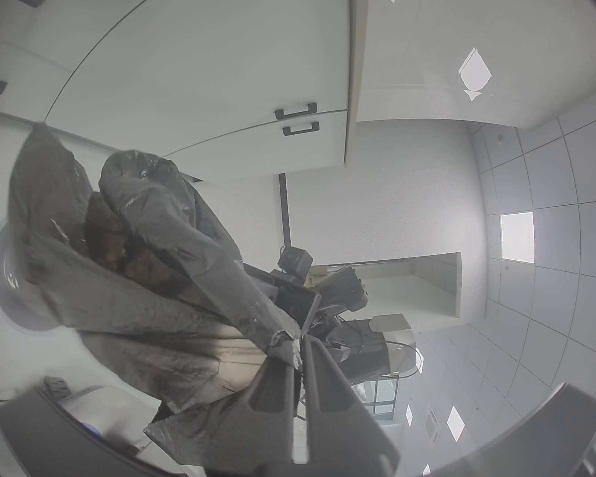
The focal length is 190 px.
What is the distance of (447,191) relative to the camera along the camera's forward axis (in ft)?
6.144

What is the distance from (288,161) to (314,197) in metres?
1.653

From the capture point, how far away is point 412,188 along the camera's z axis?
1990mm

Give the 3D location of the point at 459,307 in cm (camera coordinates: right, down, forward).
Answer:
(213.0, 90.9, 198.7)

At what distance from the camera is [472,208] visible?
180.1 cm

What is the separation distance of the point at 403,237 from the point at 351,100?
2.084 meters

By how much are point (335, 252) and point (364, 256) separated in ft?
1.160

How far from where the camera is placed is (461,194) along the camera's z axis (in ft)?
5.978

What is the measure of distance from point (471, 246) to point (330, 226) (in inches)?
71.25

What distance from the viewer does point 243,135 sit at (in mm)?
497

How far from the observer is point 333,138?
55.4 centimetres

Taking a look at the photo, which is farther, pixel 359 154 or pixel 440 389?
pixel 440 389

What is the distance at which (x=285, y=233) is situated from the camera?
2496 millimetres

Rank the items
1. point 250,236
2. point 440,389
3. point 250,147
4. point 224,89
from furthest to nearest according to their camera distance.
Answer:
point 440,389
point 250,236
point 250,147
point 224,89

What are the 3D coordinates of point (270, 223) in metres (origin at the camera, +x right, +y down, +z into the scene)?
(-0.300, -0.160, 2.087)

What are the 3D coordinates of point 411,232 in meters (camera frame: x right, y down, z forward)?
(1.331, -0.071, 2.054)

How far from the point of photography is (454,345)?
258.1 cm

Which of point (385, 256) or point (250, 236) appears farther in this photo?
point (385, 256)

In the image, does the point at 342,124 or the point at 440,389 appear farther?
the point at 440,389

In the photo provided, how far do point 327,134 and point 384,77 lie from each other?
79.4 cm

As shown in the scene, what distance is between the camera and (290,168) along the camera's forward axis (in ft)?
2.662

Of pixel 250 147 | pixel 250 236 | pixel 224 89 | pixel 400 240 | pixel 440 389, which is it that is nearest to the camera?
pixel 224 89

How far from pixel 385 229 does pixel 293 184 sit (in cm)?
126.1
